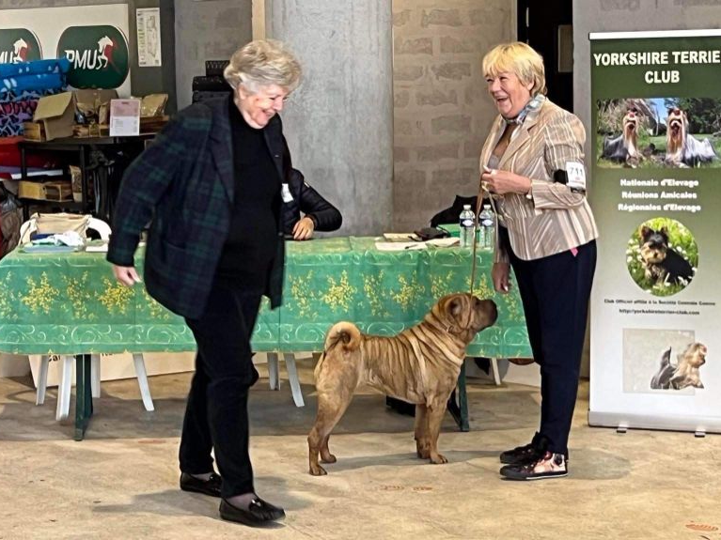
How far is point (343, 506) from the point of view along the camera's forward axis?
4853 mm

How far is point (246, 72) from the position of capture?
4.35m

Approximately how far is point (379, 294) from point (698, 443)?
4.63 ft

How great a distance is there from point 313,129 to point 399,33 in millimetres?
3188

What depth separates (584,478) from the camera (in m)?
5.17

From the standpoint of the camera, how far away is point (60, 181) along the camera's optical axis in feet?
36.3

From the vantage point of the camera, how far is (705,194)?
18.9ft

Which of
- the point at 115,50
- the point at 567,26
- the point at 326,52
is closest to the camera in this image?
the point at 326,52

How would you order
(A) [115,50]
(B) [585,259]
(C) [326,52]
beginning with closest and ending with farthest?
(B) [585,259], (C) [326,52], (A) [115,50]

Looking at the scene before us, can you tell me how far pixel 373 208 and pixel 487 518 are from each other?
2206 millimetres

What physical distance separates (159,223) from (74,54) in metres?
8.06

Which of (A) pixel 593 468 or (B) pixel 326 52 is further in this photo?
(B) pixel 326 52

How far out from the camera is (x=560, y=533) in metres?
4.51

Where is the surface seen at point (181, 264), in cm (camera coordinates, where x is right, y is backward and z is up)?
(-55, -439, 2)

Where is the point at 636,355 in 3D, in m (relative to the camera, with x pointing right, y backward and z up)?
(1.15, -5.88, -0.36)

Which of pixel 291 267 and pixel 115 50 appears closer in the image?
pixel 291 267

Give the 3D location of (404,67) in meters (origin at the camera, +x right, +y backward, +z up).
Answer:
(0.30, -9.50, 1.36)

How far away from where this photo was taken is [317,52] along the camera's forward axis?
639 centimetres

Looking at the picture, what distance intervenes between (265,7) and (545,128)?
1985 millimetres

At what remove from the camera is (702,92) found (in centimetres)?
571

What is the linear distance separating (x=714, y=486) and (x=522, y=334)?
1.06m

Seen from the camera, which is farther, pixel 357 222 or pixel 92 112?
pixel 92 112

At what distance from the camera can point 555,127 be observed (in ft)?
16.4
